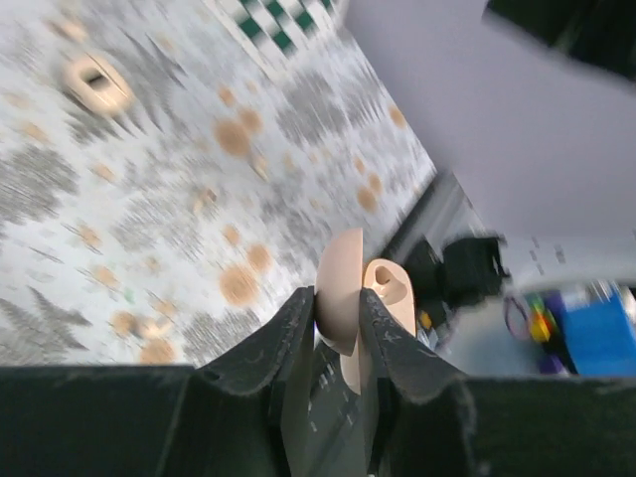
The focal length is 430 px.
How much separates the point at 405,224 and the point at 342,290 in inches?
21.62

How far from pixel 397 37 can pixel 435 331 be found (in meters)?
0.503

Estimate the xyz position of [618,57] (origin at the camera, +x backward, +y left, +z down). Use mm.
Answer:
(-220, -162, -98)

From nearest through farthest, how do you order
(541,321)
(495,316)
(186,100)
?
(186,100) < (495,316) < (541,321)

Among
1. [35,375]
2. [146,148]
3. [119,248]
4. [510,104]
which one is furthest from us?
[510,104]

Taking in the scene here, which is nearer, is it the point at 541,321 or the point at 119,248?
the point at 119,248

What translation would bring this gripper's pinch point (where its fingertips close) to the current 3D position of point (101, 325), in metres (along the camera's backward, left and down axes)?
(-0.199, 0.178, 0.049)

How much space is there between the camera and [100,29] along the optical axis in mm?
427

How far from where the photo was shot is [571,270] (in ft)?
1.566

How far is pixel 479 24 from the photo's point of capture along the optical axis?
0.664 metres

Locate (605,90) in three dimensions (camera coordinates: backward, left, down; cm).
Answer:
(-62.7, -44.1, -22.6)

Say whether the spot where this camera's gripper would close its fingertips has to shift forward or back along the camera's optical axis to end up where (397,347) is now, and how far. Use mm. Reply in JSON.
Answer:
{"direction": "back", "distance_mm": 58}

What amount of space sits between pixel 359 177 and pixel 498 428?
60.7 centimetres

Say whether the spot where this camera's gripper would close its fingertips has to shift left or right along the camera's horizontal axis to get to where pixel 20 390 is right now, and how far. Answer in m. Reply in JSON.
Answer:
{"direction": "left", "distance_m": 0.029}

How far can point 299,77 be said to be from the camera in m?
0.607

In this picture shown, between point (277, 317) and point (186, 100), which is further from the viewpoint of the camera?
point (186, 100)

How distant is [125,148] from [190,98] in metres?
0.102

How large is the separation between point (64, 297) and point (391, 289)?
0.281m

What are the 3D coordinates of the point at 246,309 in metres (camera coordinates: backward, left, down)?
(-0.438, 0.072, 0.072)

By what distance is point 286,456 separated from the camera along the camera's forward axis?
0.061 metres

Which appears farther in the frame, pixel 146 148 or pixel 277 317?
pixel 146 148

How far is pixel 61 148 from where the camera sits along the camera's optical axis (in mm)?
369

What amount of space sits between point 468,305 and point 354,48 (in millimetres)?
474

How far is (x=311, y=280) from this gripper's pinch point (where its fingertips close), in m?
0.359

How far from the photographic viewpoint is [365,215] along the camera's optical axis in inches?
24.04

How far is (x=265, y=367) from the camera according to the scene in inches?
3.14

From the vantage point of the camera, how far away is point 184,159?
0.444 m
